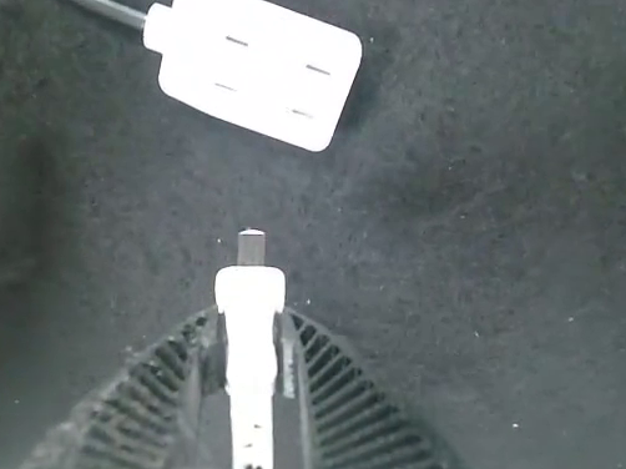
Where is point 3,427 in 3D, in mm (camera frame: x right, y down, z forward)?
(-125, 78, 221)

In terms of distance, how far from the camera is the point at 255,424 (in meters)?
0.126

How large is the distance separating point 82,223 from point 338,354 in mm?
109

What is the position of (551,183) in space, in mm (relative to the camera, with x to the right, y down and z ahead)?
(72, -15, 176)

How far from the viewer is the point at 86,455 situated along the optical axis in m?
0.084

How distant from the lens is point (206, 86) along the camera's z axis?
14.1 cm

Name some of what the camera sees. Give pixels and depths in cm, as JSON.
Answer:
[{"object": "white outlet block", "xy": [257, 66], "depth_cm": 13.7}]

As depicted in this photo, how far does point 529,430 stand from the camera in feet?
0.722

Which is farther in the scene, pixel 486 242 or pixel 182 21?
pixel 486 242

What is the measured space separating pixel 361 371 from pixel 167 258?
10.0 centimetres

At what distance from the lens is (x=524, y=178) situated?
0.175 metres

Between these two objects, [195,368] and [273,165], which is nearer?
[195,368]

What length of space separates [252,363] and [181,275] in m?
0.073

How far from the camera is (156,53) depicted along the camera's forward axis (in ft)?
0.520

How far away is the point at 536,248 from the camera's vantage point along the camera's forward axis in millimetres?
186

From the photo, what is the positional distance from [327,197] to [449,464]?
10.4 centimetres

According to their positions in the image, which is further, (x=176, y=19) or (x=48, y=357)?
(x=48, y=357)

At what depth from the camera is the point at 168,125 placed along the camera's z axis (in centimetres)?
16.7
